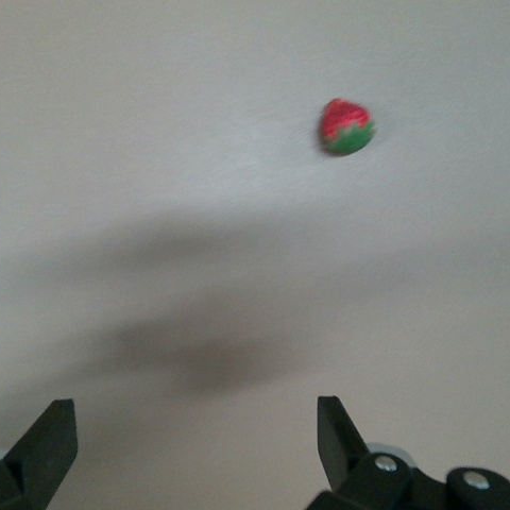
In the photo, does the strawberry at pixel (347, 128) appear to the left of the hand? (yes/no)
No.

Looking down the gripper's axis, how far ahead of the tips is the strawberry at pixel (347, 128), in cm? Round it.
12 cm.

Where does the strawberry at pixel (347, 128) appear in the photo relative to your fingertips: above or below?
Above.

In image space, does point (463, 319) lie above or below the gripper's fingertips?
Above.

